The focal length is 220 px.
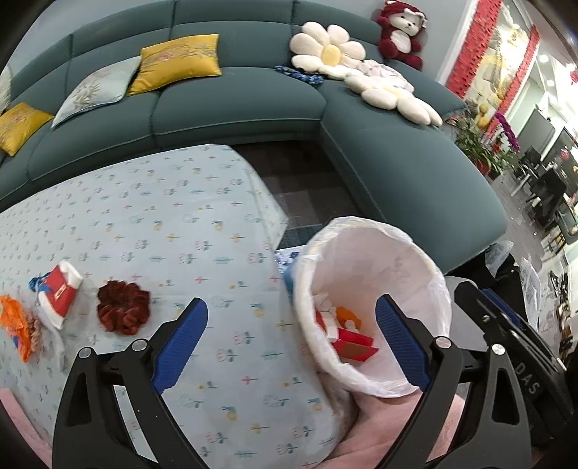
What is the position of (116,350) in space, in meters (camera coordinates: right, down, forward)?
(-0.216, 0.145, 0.185)

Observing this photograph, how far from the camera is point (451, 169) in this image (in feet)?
2.08

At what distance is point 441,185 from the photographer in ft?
1.84

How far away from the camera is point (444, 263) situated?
0.48 m

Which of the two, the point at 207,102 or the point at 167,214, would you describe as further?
the point at 207,102

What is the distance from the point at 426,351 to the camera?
2.53 inches

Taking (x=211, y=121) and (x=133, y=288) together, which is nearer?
(x=133, y=288)

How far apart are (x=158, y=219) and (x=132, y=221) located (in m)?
0.05

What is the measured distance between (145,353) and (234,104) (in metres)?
0.84

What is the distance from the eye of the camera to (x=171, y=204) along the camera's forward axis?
323mm

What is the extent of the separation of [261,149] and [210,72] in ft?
1.65

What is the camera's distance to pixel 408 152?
0.62m

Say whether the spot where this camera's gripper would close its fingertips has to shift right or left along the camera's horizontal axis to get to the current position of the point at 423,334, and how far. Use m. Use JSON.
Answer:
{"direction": "right", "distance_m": 0.056}

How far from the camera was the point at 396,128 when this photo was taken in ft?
2.26

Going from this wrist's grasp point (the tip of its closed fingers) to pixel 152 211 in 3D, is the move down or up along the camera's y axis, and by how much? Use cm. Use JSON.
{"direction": "up", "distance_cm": 7.2}

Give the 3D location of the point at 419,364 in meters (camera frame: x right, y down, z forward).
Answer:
(0.050, 0.050, 0.064)

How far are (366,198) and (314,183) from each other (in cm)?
43.8

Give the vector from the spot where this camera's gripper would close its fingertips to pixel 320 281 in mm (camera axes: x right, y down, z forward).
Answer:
(58, 56, 288)

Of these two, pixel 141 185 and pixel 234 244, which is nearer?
pixel 234 244

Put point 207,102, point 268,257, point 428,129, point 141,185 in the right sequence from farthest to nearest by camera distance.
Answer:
1. point 428,129
2. point 207,102
3. point 141,185
4. point 268,257

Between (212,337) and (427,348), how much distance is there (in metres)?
0.23

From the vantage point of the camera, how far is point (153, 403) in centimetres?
4.2

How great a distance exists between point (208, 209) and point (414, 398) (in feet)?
1.31

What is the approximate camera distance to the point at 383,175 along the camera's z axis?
0.59m

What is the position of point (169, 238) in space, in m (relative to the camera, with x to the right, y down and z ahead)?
(-0.175, 0.005, 0.289)

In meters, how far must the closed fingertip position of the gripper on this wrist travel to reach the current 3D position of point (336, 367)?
0.14

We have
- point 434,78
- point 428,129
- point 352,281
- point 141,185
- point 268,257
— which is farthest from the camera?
point 434,78
